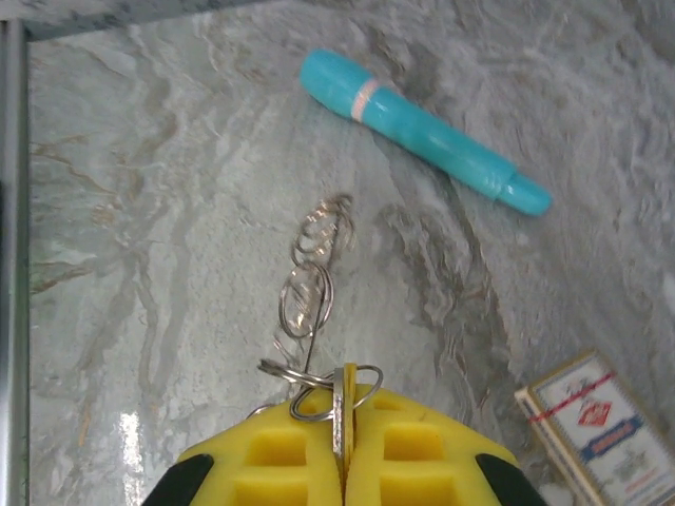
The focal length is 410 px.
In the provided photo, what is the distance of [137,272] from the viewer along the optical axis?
302mm

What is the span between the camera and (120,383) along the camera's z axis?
265 millimetres

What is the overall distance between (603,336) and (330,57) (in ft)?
1.002

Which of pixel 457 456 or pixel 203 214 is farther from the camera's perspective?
pixel 203 214

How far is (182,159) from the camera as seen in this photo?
1.151 feet

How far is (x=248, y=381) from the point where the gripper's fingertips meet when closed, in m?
0.191

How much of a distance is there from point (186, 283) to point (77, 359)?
85 millimetres

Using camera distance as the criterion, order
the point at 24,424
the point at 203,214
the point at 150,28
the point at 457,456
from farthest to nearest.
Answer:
1. the point at 150,28
2. the point at 203,214
3. the point at 24,424
4. the point at 457,456

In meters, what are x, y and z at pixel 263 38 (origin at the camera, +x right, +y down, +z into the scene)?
(-0.079, -0.225, 0.427)

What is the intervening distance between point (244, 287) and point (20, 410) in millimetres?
156

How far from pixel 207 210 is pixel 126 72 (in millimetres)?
189

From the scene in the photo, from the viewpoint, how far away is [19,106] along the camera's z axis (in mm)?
374

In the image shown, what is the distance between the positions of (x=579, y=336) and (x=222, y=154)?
1.029 feet

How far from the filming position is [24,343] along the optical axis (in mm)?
275

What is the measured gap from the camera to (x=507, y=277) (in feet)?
1.010

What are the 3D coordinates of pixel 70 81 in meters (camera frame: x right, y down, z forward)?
(-0.257, -0.165, 0.390)

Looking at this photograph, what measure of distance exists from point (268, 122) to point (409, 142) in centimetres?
12.9

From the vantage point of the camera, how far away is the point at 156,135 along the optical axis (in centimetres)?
36.2

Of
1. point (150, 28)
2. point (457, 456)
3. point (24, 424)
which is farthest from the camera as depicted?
point (150, 28)

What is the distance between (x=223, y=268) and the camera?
1.001 ft

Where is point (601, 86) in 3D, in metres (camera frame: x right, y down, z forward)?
(0.262, -0.166, 0.407)

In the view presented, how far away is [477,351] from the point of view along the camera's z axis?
0.281m

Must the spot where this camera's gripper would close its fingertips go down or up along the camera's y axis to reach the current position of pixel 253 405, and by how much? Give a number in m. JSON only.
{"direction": "down", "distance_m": 0.061}

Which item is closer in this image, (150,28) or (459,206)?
(459,206)

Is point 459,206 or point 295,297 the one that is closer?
point 295,297

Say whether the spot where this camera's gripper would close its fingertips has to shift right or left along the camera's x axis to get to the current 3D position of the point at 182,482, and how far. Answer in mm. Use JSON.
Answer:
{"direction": "left", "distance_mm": 23}

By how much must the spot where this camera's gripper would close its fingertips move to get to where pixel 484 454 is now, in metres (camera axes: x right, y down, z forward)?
(0.021, -0.005, -0.031)
